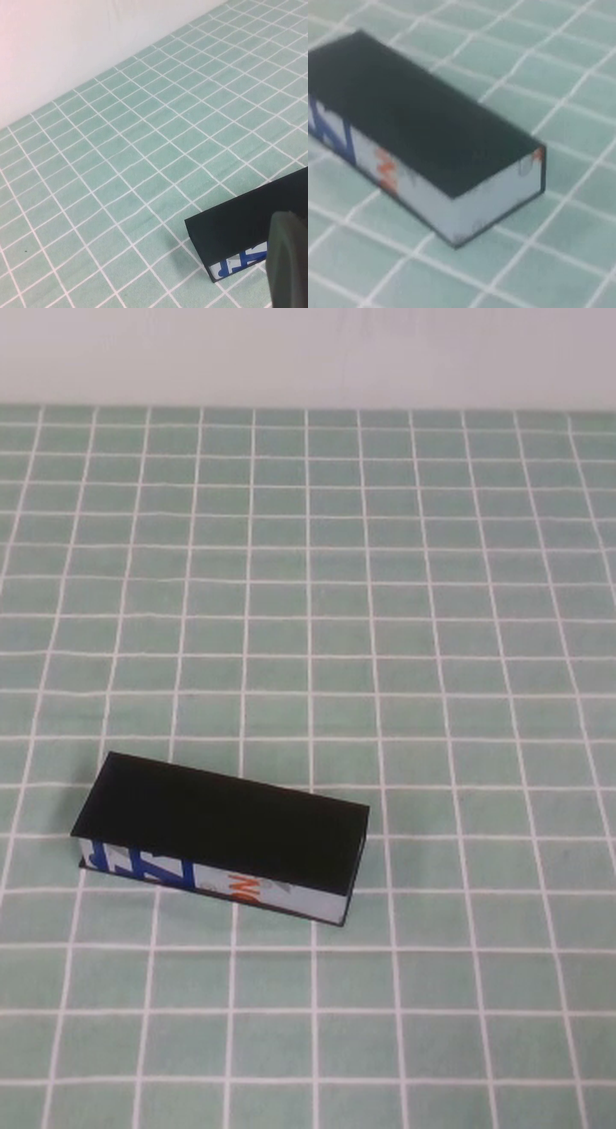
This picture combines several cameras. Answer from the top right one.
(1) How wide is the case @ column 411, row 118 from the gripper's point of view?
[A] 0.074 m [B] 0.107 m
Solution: A
